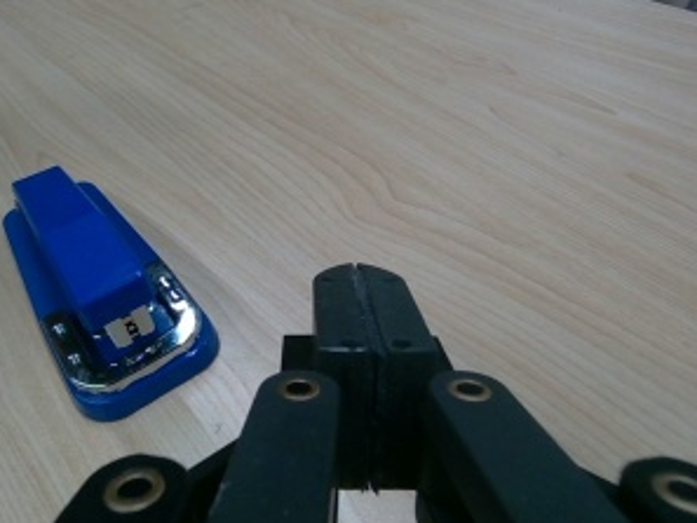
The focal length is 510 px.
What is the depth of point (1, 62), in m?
0.384
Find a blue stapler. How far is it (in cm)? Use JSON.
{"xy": [130, 336], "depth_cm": 17.5}
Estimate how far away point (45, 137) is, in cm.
31.2
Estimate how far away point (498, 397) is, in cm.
6.7
